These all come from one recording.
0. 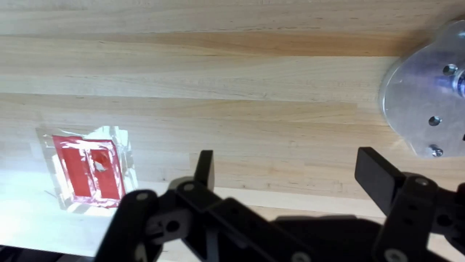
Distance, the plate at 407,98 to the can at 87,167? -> 56.4 centimeters
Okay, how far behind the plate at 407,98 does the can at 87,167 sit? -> 16.4 centimeters
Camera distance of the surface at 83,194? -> 55.4 centimeters
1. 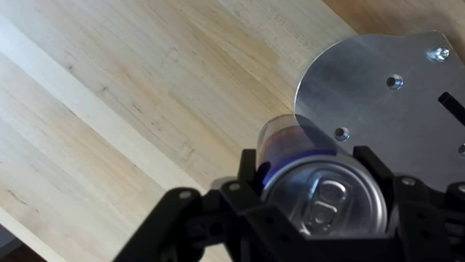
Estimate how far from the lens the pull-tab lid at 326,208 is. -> 13.4 centimeters
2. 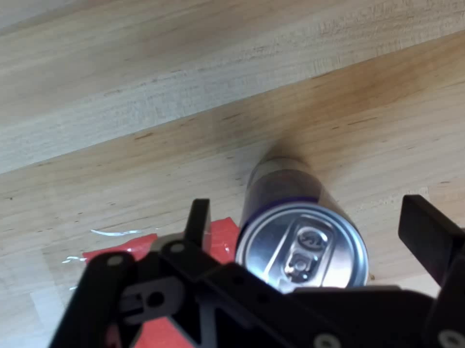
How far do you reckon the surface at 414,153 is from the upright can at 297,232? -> 16.4 centimeters
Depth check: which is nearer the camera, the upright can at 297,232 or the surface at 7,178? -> the upright can at 297,232
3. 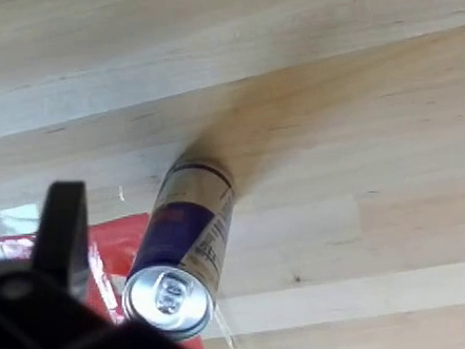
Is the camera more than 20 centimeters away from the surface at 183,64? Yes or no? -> yes
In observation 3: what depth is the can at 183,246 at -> 44.1 centimeters
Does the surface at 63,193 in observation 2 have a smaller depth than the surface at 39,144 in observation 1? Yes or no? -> yes
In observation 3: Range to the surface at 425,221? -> 54.6 centimeters
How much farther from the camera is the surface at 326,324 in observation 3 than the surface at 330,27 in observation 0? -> 23.4 centimeters
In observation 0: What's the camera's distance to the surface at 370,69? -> 37.3 centimeters
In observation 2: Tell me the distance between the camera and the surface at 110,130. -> 27.0 centimeters
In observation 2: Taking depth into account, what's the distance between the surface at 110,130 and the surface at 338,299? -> 22.6 centimeters
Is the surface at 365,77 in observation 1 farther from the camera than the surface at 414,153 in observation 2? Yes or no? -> yes
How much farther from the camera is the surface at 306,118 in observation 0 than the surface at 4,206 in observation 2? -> 12.6 centimeters
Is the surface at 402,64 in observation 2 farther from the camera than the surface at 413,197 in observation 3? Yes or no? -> no
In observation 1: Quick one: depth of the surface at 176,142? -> 36.3 centimeters
